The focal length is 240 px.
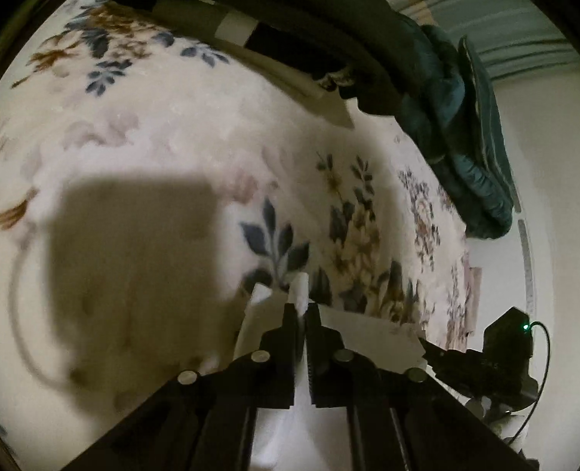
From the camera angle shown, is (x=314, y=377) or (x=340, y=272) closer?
(x=314, y=377)

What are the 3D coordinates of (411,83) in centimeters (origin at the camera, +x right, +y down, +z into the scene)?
(11.6, -15.0, 17.1)

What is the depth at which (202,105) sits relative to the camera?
0.489 feet

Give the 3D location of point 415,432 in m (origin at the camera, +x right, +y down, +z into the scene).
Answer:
(0.032, 0.051, 0.038)

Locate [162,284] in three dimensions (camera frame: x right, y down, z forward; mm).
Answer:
(-72, 27, 116)

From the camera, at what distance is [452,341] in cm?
51.3

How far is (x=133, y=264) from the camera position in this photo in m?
0.106

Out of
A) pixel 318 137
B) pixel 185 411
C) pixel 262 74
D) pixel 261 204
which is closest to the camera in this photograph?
pixel 185 411

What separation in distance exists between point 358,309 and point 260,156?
178mm

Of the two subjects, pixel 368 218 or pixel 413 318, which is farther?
pixel 413 318

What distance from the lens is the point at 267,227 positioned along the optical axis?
172 millimetres

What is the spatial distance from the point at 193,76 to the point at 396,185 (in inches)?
13.27

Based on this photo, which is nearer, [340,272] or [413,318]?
[340,272]

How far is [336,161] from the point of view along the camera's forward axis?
0.819 feet

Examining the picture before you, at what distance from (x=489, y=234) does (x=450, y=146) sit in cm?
59.1

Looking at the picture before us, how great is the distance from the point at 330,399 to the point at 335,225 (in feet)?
0.594

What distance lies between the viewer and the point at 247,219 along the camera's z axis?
16.2 centimetres

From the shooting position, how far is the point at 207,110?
0.151 m

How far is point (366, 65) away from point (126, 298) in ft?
0.791

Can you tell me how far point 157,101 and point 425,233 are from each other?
48.8 cm

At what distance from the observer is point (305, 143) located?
220 millimetres

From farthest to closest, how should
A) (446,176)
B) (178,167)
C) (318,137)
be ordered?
(446,176), (318,137), (178,167)

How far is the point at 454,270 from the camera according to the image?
585 mm
